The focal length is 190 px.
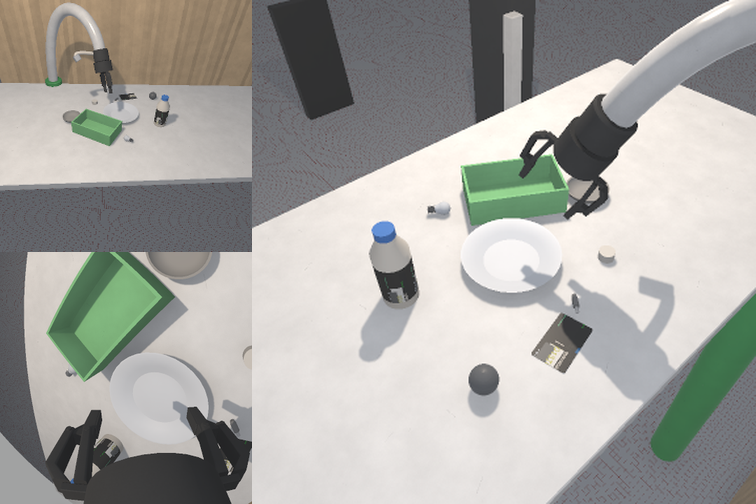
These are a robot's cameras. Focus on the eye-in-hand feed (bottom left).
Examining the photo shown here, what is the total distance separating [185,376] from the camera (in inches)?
9.59

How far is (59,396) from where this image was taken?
17.27 inches

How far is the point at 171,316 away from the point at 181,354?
0.05 m

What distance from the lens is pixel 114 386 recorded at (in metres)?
0.31

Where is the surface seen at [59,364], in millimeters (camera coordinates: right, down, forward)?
(-147, -28, 390)

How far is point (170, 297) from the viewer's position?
0.660 feet

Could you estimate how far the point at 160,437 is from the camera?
1.008 ft

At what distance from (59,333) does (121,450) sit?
273 millimetres

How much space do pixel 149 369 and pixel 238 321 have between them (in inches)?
5.72

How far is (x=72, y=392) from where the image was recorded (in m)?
0.40

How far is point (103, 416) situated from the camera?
384mm

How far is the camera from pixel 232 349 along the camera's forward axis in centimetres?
20.8

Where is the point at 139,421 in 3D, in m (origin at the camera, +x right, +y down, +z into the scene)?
(0.024, 0.078, 0.323)

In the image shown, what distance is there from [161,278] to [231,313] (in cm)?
10.0

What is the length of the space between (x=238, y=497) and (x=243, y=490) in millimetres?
31

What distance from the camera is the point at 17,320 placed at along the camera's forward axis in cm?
185.6

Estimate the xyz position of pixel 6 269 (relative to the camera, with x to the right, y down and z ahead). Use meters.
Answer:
(-1.444, -1.290, 1.633)
